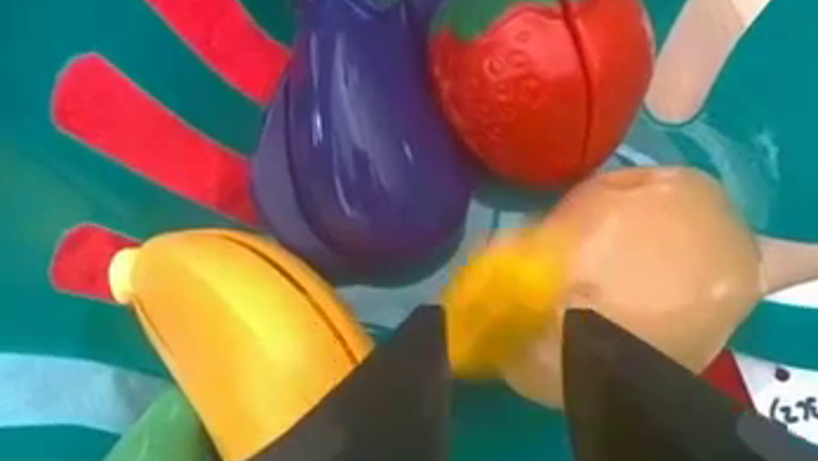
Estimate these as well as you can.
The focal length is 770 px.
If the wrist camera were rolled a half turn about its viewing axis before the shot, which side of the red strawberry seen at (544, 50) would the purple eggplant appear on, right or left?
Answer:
right
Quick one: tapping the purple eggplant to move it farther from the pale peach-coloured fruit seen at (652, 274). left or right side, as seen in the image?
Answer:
right
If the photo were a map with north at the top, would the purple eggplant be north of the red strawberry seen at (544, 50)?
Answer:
no
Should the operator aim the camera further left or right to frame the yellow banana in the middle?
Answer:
left
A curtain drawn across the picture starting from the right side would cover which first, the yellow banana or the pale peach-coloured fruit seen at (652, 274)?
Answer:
the pale peach-coloured fruit
